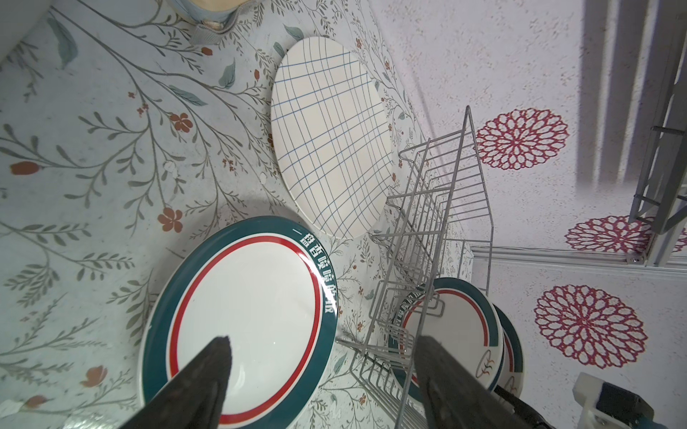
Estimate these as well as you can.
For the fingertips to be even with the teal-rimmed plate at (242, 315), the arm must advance 101 millimetres.
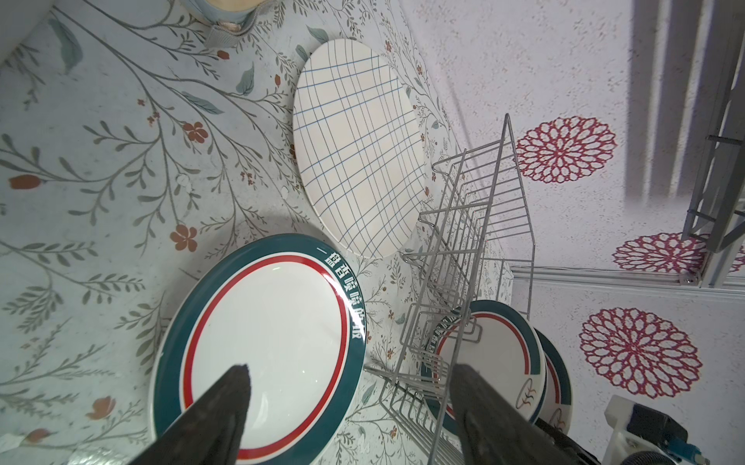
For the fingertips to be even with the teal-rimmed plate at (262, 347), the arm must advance 99 millimetres.
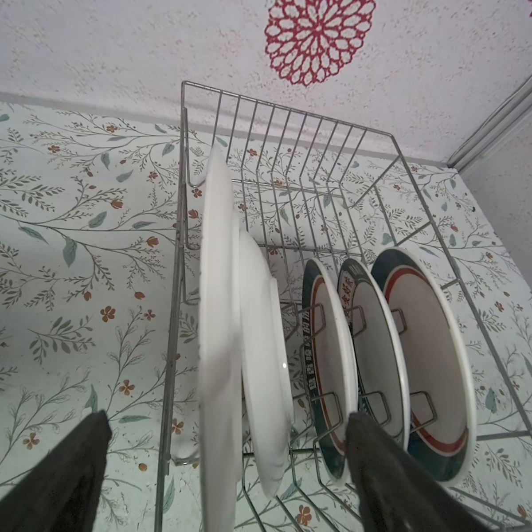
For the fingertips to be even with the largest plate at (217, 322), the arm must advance 43 millimetres.
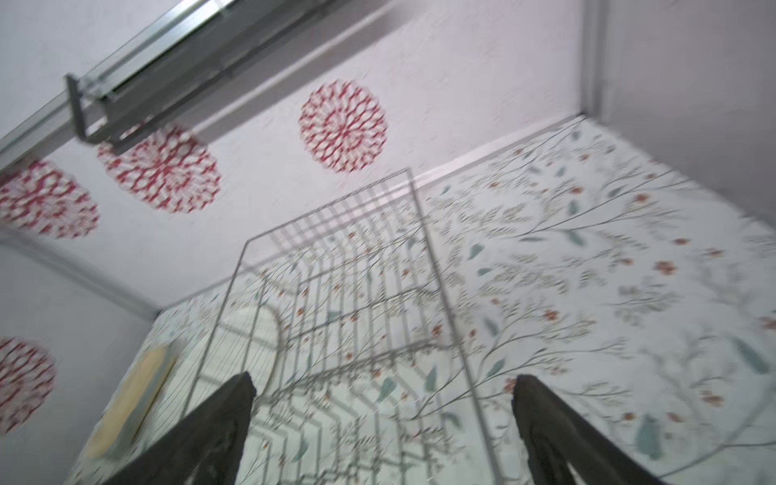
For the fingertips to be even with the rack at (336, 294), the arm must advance 337 millimetres.
